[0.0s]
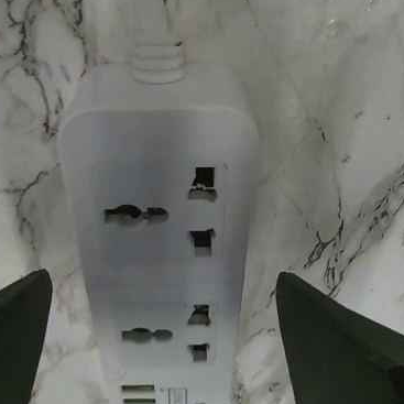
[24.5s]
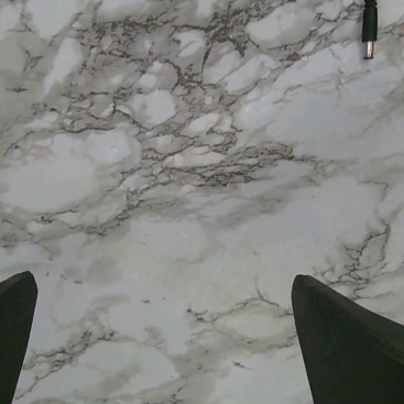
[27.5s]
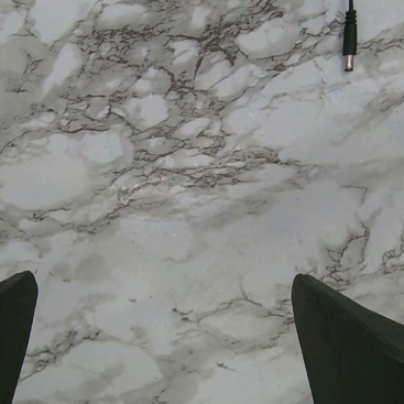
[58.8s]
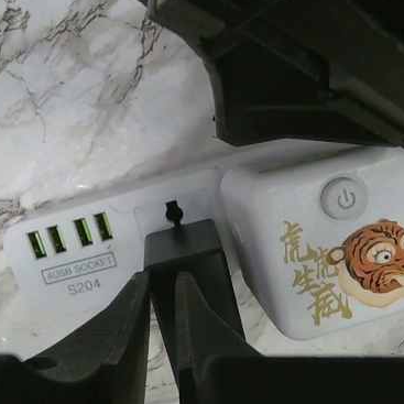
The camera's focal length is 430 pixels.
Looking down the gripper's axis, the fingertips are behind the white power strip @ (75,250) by 4 cm.
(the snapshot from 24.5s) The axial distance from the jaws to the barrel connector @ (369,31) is 16 cm.
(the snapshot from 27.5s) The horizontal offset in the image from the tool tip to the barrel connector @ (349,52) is 11 cm to the right.
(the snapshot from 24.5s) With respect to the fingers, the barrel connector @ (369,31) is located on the right.
